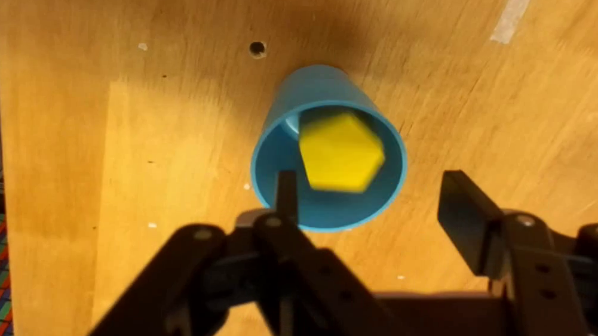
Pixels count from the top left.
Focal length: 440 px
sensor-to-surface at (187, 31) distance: 28.0 centimetres.
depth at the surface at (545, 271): 9.5 centimetres.
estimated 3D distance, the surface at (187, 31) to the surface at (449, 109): 18.9 centimetres.
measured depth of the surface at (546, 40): 29.3 centimetres.
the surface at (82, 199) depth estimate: 34.3 centimetres.
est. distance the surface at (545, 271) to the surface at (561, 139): 28.2 centimetres.
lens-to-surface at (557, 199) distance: 36.2 centimetres.
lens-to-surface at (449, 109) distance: 31.5 centimetres.
